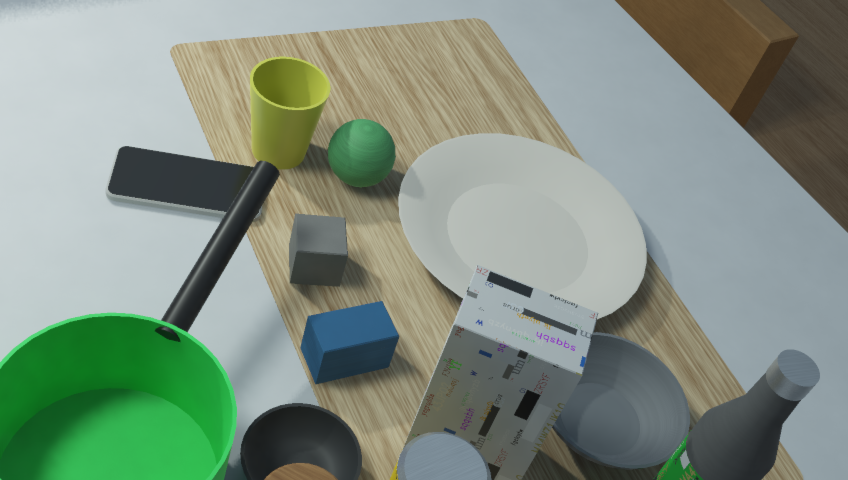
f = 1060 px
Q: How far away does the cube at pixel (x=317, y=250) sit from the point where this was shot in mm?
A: 924 mm.
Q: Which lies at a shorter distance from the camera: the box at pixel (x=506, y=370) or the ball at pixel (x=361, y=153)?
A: The box.
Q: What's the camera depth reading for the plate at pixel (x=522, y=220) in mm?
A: 1069 mm.
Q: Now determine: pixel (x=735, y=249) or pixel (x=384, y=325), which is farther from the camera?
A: Pixel (x=735, y=249).
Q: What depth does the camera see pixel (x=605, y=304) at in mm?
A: 995 mm.
